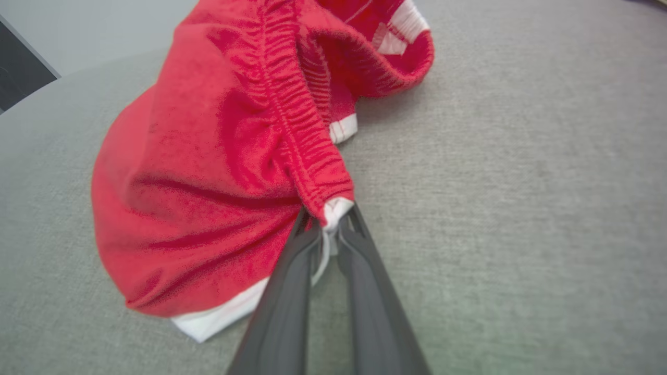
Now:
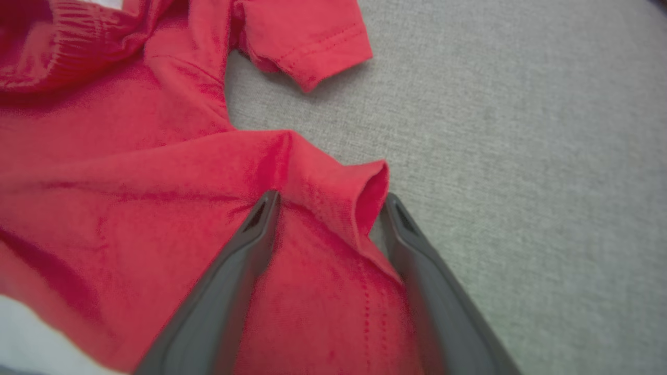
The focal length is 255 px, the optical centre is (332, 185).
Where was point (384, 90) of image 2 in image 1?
[420, 173]
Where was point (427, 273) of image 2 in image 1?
on the gripper
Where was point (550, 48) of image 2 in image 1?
[568, 81]
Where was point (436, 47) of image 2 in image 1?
[455, 113]
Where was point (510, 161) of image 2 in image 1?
[590, 217]
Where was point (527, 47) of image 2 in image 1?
[545, 87]
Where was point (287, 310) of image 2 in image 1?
out of view
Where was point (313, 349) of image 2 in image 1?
out of view
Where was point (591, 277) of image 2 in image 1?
out of view
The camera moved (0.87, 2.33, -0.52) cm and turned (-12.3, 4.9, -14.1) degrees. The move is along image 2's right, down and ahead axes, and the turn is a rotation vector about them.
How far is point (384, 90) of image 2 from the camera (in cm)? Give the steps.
Match in image 1: (420, 173)
Lens distortion: small
Without the rotation = (420, 173) rotated by (12.3, -4.9, 14.1) degrees = (405, 138)
Parallax in y = 138 − 90 = 48 px
Pixels from centre = 138 − 185 = -47 px
Depth = (focal length × move down − pixels from centre × move ahead) ÷ parallax = (255 × 2.33 − (-47) × (-0.52)) ÷ 48 = (594.15 − 24.44) ÷ 48 = 569.71 ÷ 48 = 11.9 cm
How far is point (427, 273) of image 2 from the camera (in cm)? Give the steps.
Match in image 1: it moves with the camera, so can't triangulate
Depth by eye ≈ 7.0 cm
